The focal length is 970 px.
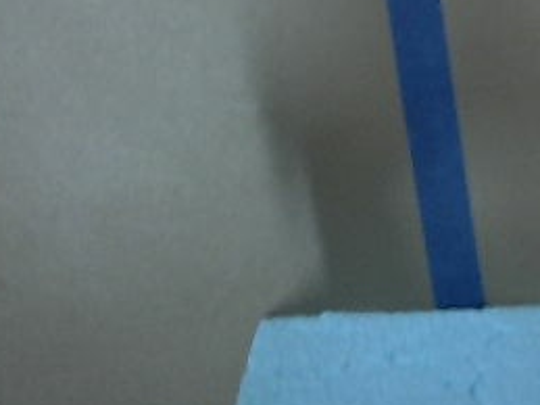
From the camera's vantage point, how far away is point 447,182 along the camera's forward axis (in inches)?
7.31

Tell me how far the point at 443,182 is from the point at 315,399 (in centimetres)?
4.7

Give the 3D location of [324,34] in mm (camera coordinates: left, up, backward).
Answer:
(-10, 31, -178)

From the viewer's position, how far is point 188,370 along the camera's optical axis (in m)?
0.21

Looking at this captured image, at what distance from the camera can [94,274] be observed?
0.667 ft

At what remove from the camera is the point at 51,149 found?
0.638 feet

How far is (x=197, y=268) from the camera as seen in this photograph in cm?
20.0

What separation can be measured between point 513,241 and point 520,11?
0.05 m

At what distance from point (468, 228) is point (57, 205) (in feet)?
0.26

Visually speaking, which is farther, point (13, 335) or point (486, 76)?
point (13, 335)

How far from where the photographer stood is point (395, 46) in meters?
0.18

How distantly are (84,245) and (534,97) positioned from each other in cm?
9.3

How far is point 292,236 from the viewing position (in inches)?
7.65

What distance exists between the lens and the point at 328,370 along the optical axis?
180 millimetres

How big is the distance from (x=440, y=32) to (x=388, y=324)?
2.28 inches

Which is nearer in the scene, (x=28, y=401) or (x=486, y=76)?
(x=486, y=76)

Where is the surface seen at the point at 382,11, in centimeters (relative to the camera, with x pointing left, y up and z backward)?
(-2.0, 3.5, -17.5)

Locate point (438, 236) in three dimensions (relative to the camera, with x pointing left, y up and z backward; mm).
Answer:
(-33, -7, -190)

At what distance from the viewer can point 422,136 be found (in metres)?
0.18

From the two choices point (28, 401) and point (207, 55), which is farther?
point (28, 401)

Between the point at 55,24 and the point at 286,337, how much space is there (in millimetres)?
73
